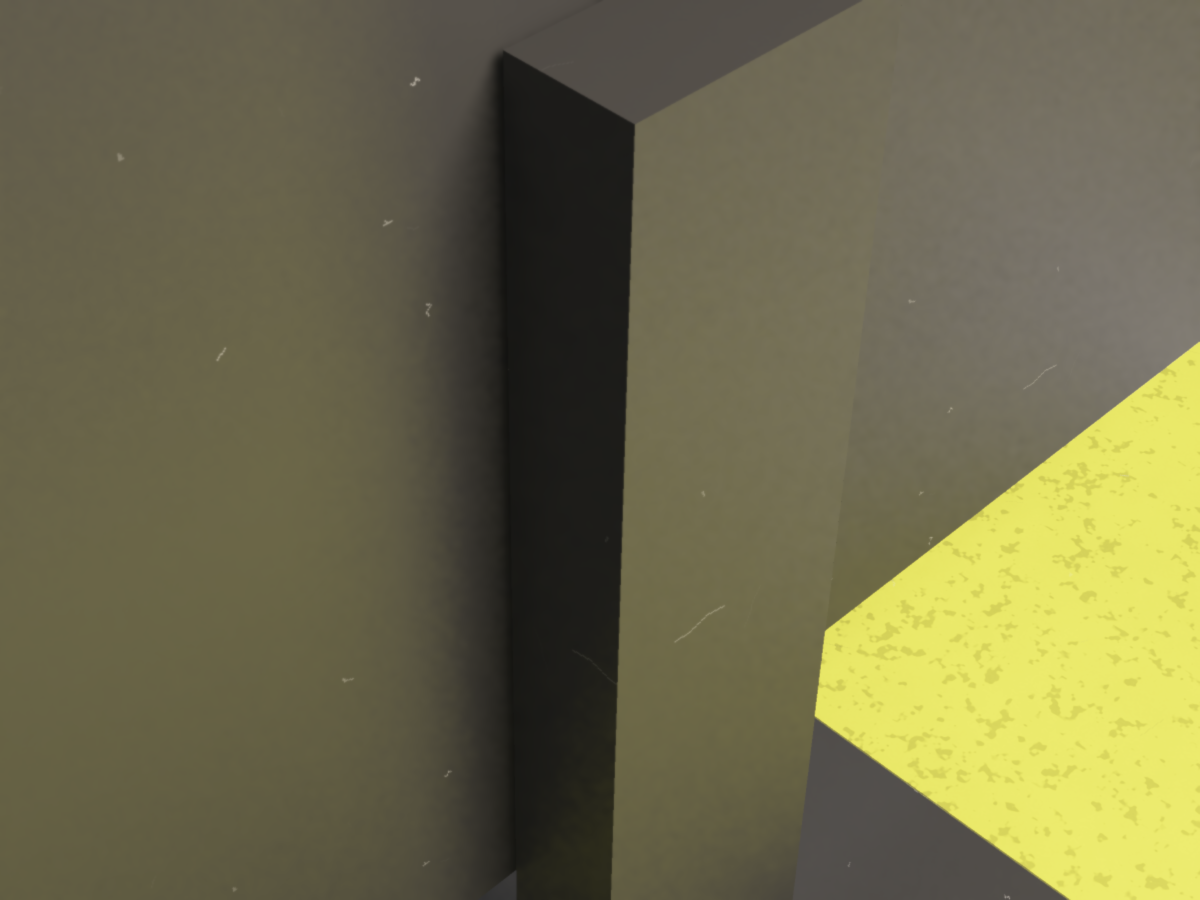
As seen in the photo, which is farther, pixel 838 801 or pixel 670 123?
pixel 838 801

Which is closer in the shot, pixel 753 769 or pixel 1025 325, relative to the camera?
pixel 753 769

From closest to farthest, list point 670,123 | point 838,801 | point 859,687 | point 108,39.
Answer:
point 108,39 → point 670,123 → point 838,801 → point 859,687

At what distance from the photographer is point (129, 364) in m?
0.275

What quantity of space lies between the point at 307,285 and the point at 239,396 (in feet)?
0.058

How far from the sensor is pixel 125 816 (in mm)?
321

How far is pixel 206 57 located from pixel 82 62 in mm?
18

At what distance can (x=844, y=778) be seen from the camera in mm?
549

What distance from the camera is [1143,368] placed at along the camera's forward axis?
0.524 m

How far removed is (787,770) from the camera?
1.378 feet

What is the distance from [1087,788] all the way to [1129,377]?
11.2 cm

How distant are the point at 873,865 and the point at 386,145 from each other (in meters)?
0.293

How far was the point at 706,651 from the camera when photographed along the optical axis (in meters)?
0.371

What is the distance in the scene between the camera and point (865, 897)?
52.2 cm

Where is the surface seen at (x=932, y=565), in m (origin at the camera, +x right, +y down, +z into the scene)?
(0.095, 0.033, 0.621)

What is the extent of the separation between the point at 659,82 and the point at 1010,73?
0.442 ft

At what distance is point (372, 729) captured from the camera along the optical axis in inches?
14.07

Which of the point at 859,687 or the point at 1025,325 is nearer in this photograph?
the point at 1025,325

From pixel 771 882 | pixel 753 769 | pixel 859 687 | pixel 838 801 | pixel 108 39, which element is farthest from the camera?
pixel 859 687

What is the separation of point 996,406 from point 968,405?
0.52 inches

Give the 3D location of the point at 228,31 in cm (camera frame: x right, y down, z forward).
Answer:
(-4.4, -5.0, 26.0)

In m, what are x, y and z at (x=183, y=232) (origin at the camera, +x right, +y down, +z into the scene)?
(-0.052, -0.027, 0.271)

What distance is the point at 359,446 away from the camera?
12.51 inches
